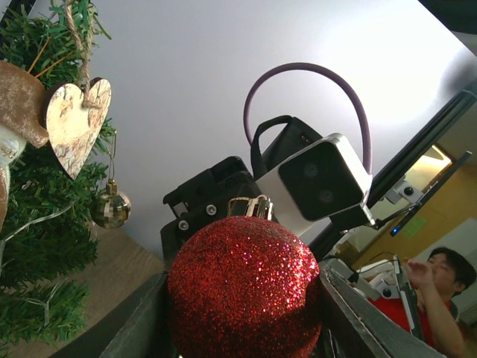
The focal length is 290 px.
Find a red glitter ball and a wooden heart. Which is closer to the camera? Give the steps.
Red glitter ball: at (242, 283), depth ~ 7.2 cm
Wooden heart: at (73, 126), depth ~ 20.1 cm
Comparison: 7.2 < 20.1
Closer: red glitter ball
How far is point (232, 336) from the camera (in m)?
0.069
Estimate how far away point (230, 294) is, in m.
0.072
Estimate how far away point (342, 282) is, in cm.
7.9
